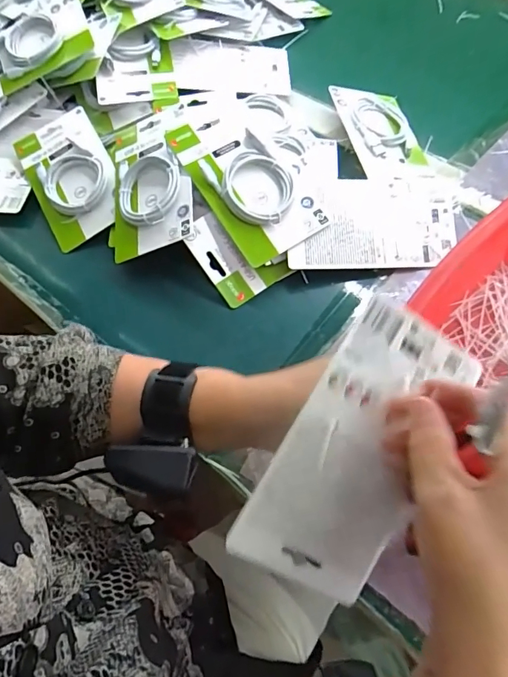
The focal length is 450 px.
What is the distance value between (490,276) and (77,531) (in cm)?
41.9

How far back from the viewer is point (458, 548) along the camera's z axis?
0.21 m

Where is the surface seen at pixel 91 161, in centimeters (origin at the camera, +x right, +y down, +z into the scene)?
(-19.2, -20.9, 53.2)

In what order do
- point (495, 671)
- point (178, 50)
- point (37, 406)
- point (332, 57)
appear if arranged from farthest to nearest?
point (332, 57) → point (178, 50) → point (37, 406) → point (495, 671)

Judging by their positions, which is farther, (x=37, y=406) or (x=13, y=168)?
(x=13, y=168)

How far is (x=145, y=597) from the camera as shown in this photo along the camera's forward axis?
28.7 cm

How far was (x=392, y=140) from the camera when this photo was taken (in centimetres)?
53.2

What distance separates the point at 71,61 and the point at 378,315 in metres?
0.55

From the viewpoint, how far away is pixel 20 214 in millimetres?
545

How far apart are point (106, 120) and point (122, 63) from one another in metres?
0.07

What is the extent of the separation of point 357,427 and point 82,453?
213 millimetres

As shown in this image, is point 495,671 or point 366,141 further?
point 366,141

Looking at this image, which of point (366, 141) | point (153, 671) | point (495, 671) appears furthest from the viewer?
point (366, 141)

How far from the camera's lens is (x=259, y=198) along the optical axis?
0.47 metres

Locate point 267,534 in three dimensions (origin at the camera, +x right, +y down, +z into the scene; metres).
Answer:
(0.008, 0.118, 0.272)

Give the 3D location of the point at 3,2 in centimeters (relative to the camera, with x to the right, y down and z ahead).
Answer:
(-39.3, -52.8, 70.3)

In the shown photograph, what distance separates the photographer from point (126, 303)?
19.53 inches

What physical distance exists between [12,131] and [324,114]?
16.43 inches

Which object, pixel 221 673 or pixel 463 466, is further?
pixel 221 673

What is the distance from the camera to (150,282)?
0.50 metres

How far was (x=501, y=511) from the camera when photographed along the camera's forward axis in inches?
8.39

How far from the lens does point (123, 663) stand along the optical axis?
22.8cm

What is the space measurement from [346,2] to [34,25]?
1.597 ft
